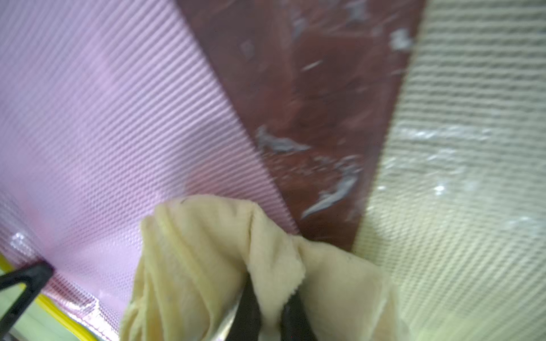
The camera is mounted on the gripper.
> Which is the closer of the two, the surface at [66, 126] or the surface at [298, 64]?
It looks like the surface at [298, 64] is nearer.
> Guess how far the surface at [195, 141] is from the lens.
The camera is 0.10 metres from the surface at [195, 141].
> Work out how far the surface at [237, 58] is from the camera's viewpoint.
Its depth is about 0.08 metres.
